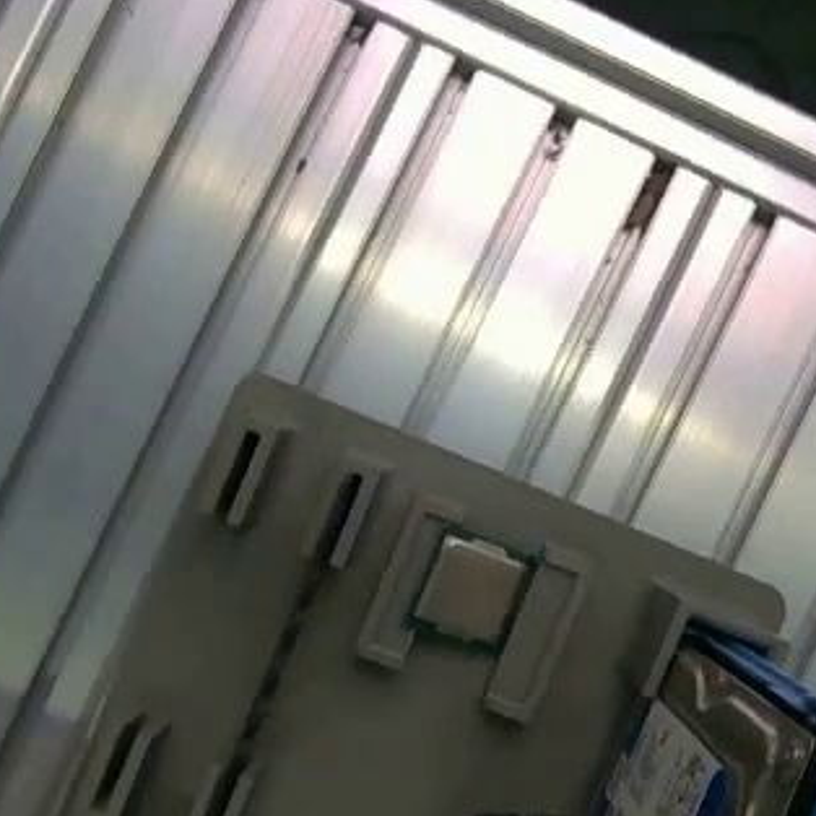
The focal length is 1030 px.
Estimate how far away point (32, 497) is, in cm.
36.5
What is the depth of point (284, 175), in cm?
37.0
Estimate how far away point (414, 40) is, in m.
0.371
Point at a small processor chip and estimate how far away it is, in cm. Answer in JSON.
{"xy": [469, 588], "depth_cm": 34.9}
